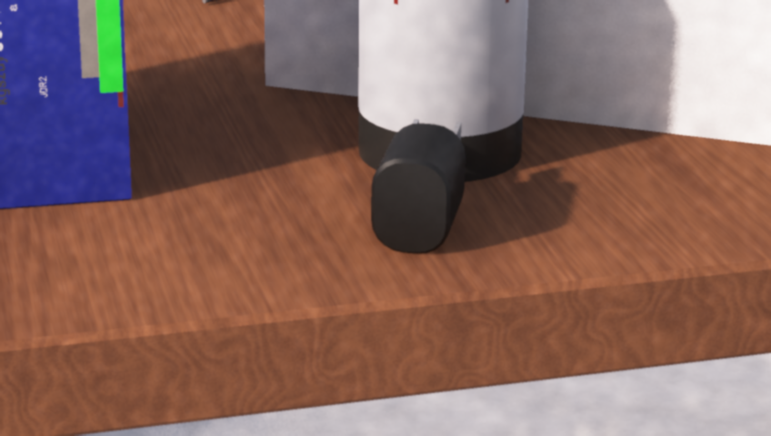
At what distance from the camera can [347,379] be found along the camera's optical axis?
53.4 centimetres

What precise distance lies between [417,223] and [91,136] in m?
0.101

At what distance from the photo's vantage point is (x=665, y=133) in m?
0.644

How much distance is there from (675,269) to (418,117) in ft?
0.313

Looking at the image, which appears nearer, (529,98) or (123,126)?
(123,126)

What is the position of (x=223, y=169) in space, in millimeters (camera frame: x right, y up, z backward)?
(-50, 15, -612)

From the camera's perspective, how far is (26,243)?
1.836ft

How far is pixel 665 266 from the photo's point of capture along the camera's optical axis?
0.551 meters

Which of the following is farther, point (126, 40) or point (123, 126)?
point (126, 40)

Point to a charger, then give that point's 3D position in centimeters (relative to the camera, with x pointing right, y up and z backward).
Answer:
[418, 187], at (0.9, 0.8, -54.7)

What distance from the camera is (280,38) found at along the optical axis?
0.673 meters

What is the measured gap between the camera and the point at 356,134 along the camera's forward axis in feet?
2.099

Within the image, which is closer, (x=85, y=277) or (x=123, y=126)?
(x=85, y=277)

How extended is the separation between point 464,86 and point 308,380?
0.112 m

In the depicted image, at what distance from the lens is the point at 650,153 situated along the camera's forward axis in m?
0.627

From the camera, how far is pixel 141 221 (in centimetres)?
57.5

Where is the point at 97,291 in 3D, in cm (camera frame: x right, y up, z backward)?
(-7.7, -2.0, -53.2)

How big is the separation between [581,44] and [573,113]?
24mm
